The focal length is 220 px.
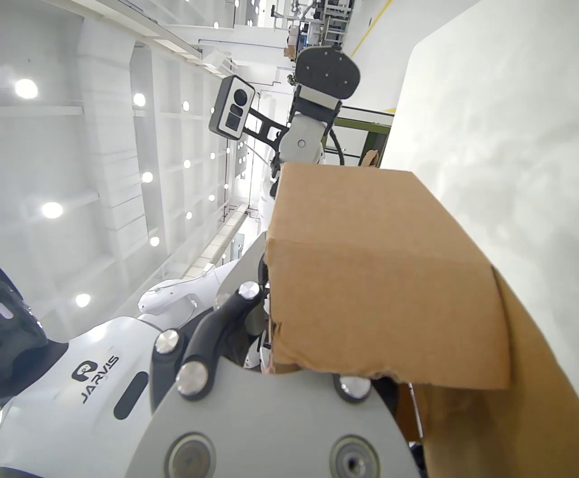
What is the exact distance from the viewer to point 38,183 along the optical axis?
3110mm

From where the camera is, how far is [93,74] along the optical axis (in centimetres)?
334.5

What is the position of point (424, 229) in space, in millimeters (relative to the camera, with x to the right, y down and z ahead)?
(57, 1, 80)

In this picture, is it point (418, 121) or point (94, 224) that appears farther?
point (94, 224)

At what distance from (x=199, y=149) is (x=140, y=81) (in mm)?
2127

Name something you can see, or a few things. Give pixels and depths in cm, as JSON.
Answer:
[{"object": "carton", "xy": [384, 281], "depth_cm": 6.5}]

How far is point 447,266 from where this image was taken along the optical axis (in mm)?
68

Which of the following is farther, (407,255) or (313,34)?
(313,34)

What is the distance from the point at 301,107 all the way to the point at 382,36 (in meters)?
3.251

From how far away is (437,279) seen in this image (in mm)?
66

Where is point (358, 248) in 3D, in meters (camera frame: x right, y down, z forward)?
(0.026, 0.007, 0.071)

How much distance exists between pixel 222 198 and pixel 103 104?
4.124m

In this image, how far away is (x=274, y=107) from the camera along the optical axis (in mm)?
6208

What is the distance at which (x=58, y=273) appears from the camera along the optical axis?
3559 mm

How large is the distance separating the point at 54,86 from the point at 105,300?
3.869m

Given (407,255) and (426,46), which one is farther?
(426,46)

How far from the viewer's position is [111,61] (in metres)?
3.531

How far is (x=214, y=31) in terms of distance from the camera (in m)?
4.640
